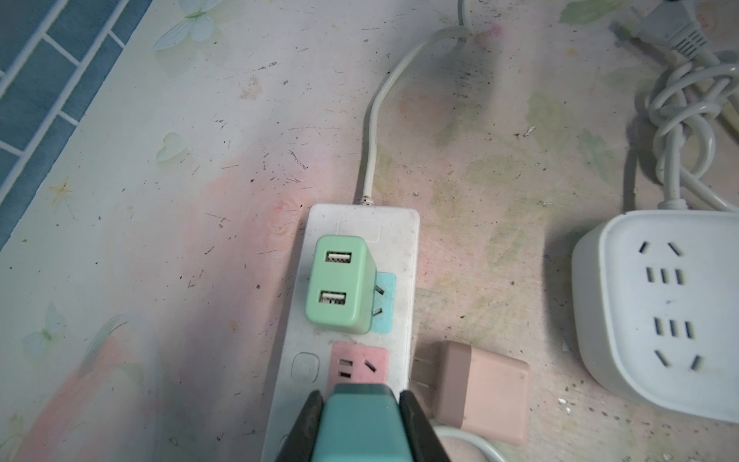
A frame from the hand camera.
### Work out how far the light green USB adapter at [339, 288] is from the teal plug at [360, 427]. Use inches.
2.2 in

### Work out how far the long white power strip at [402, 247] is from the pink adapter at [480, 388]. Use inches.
3.4 in

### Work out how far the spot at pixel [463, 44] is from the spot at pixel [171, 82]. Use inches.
12.8 in

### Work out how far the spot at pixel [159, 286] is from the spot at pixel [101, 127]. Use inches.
8.8 in

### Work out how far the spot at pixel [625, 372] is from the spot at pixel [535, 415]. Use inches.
2.0 in

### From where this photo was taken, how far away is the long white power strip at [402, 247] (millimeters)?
166 mm

